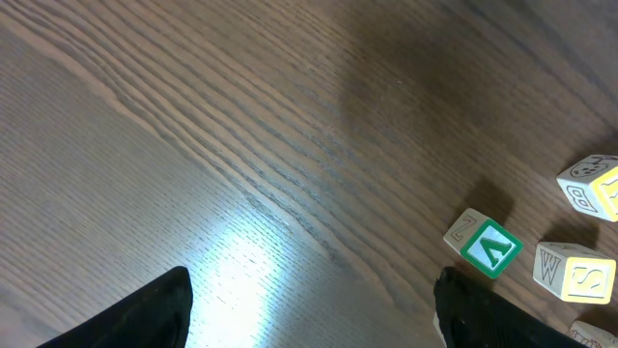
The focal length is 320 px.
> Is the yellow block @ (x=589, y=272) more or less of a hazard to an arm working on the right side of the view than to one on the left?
more
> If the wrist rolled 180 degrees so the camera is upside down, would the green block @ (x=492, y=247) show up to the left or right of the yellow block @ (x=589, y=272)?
right
